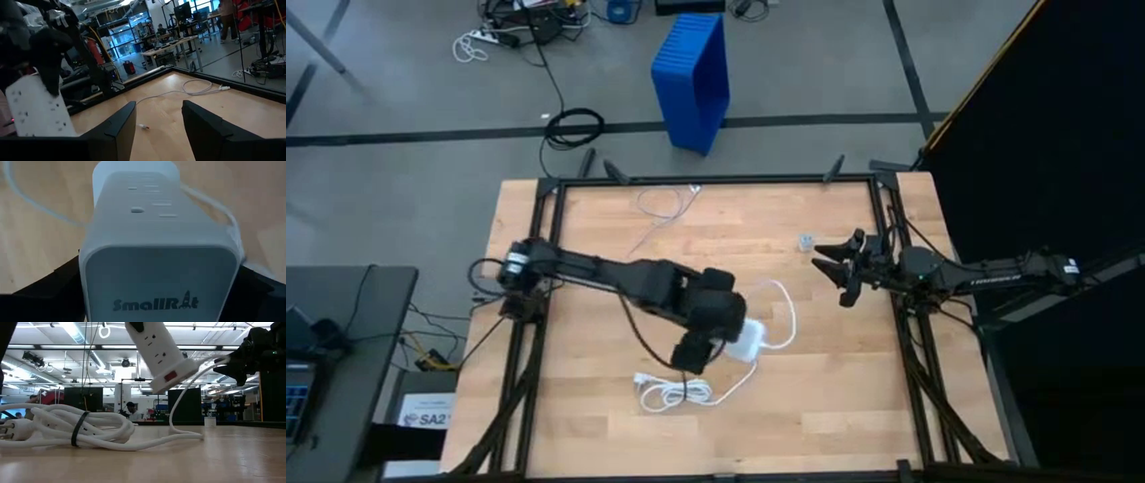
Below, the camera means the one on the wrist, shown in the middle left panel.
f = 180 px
Input: Are my finger tips less than 3 centimeters off from the printed brand name at (155, 303)?
(a) No (b) Yes
Output: (a) No
